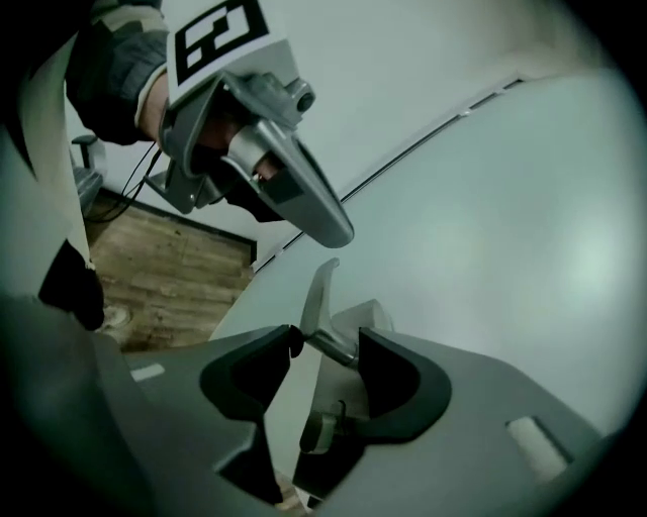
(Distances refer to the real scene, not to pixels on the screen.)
distance from point (432, 231) to point (254, 239): 122.1 cm
point (428, 197) distance from viewpoint: 48.6 cm
depth reading for point (254, 239): 121.2 cm
